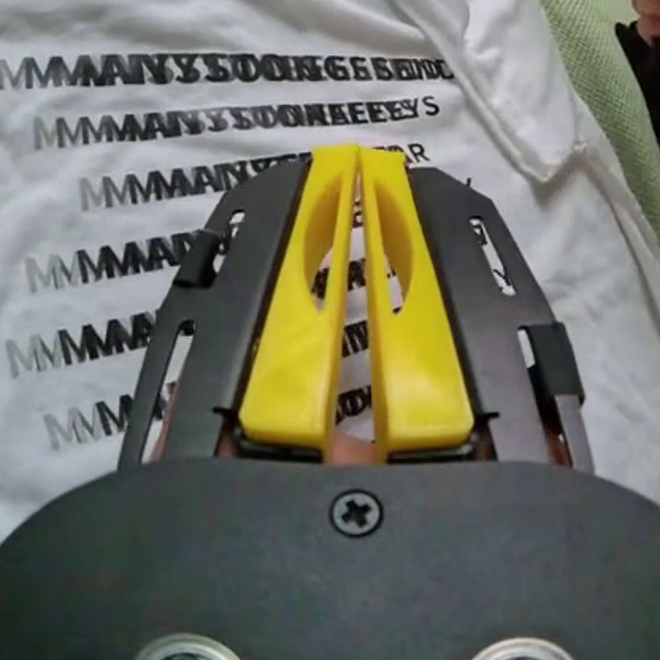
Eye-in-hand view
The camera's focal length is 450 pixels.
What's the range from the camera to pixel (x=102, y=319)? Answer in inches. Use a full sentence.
The z-distance from the camera to pixel (x=102, y=319) is 7.3in.

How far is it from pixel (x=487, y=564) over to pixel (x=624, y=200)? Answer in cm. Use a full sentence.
Taking depth into account, pixel (x=487, y=564) and pixel (x=624, y=200) are 41.9cm apart.

